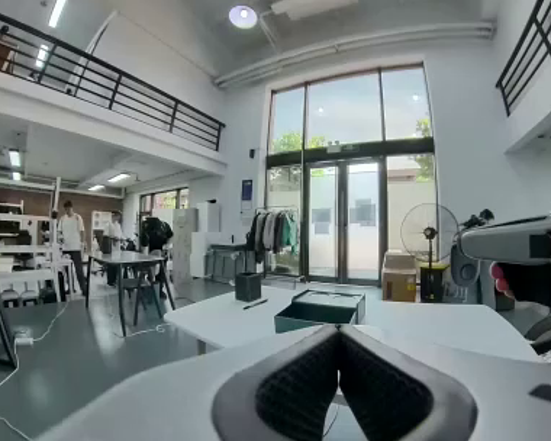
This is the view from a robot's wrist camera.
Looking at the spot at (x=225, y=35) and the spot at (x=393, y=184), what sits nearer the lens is the spot at (x=393, y=184).
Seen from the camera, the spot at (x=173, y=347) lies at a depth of 1.90 m.
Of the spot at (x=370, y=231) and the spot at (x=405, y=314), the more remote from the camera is the spot at (x=370, y=231).
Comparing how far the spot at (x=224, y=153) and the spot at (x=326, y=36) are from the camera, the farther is the spot at (x=224, y=153).
